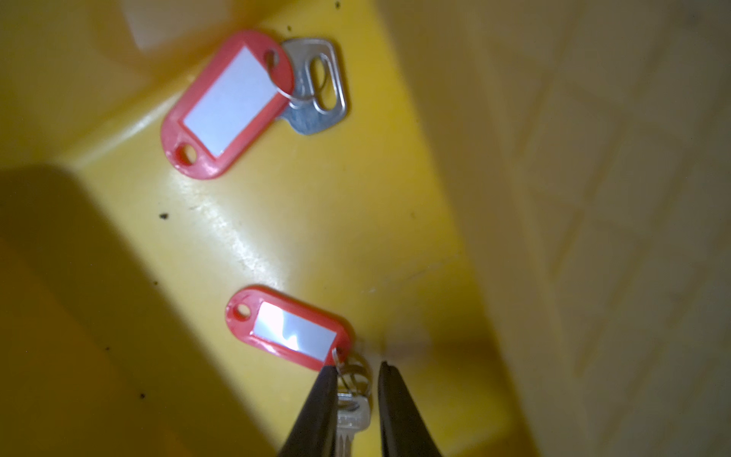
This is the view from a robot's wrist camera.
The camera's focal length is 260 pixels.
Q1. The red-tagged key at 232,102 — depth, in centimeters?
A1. 7.9 centimeters

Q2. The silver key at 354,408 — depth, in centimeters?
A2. 10.4 centimeters

